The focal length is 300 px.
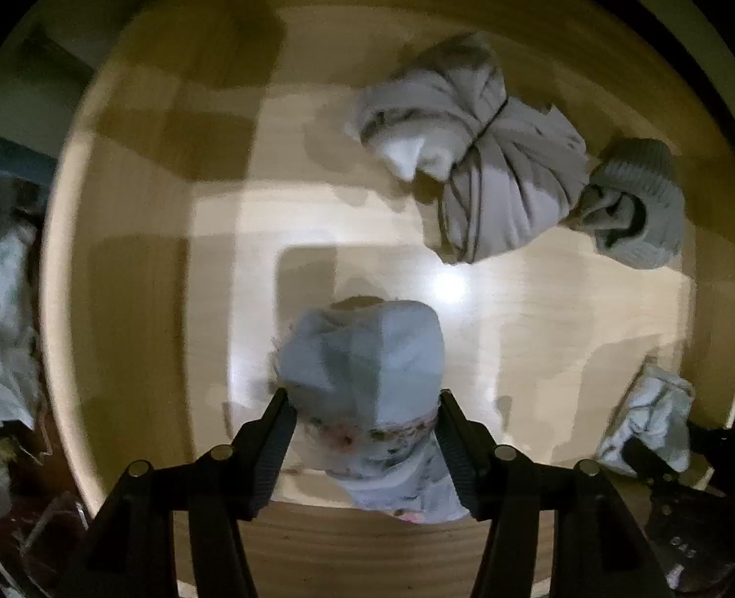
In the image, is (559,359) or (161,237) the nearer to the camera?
(161,237)

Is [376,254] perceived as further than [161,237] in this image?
Yes

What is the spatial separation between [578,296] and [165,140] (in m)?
0.205

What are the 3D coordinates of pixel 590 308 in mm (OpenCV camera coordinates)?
(125, 4, 134)

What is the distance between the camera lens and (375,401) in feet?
0.299

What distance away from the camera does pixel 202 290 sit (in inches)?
4.78

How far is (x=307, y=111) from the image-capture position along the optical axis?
12.1cm

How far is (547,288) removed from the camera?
13.2 centimetres

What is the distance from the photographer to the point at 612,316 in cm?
13.6

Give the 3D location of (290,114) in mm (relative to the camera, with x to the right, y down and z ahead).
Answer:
(-36, -89, 120)

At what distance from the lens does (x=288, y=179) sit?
4.81 inches

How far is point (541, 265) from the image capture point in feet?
0.430

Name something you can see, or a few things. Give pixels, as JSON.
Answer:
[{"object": "floral band", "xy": [368, 362]}, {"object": "grey ribbed sock roll", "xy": [637, 206]}]

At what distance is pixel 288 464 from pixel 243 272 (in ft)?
0.315

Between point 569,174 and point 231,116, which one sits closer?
point 569,174

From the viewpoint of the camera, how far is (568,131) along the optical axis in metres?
0.088

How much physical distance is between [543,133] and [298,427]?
0.152 m

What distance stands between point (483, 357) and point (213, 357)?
126mm
